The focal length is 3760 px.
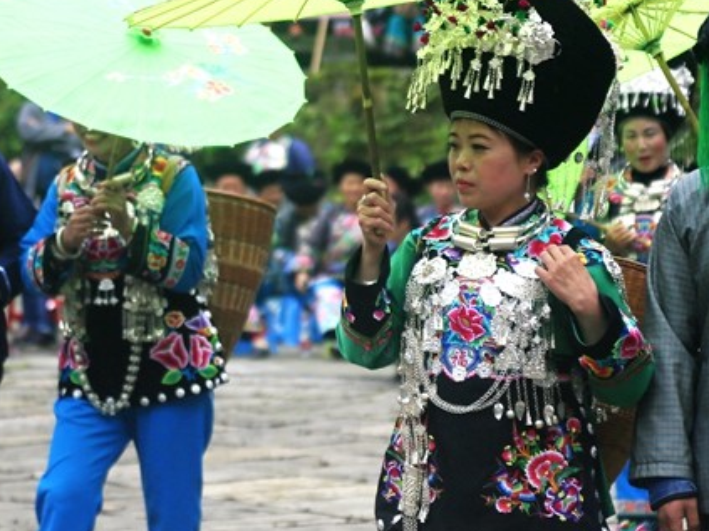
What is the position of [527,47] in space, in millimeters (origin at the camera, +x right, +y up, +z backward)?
(354, 448, -7705)

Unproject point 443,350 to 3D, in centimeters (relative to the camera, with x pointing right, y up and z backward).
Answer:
(19, -18, -783)

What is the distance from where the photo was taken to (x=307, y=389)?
23.6 meters

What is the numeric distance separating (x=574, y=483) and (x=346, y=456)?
10730 millimetres

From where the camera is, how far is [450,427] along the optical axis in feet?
25.5

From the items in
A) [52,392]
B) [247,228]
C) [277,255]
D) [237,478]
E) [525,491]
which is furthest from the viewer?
[277,255]

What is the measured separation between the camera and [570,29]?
7812 millimetres

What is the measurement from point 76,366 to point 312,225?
17.4m

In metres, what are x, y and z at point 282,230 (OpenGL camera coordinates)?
(-0.54, 0.27, -28.37)

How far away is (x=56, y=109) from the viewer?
9005 millimetres

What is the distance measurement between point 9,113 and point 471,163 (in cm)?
2695

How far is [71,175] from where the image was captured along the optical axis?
10743mm

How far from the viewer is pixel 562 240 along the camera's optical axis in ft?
25.9

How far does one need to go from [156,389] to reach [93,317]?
29cm

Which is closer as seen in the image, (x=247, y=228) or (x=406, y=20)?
(x=247, y=228)

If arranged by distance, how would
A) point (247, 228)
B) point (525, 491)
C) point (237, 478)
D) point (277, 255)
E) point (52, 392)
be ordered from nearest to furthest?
point (525, 491) < point (247, 228) < point (237, 478) < point (52, 392) < point (277, 255)

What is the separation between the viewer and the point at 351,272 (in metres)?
7.97

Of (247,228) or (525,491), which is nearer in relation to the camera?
(525,491)

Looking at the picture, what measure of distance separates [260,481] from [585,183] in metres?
8.12

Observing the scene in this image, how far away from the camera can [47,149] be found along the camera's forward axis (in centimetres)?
3120

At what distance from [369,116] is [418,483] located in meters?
0.80

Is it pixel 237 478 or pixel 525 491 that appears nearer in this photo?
pixel 525 491

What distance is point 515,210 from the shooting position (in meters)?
7.93
